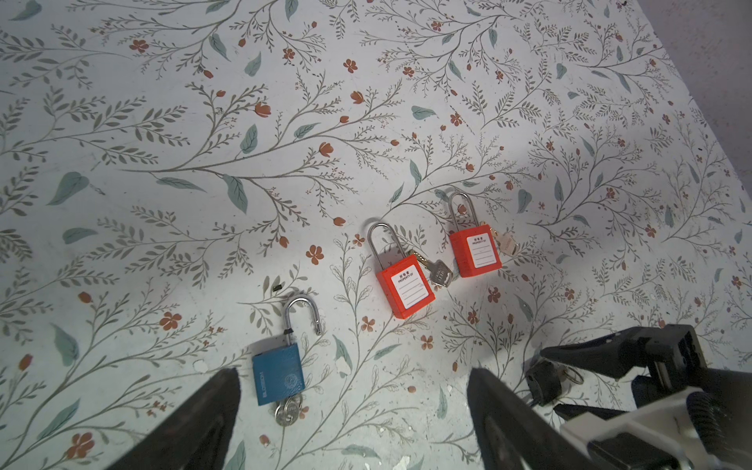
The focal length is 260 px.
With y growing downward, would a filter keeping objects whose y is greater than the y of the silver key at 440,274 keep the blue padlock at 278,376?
yes
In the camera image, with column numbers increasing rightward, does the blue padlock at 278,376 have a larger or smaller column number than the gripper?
smaller
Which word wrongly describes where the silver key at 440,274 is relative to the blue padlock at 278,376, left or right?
left
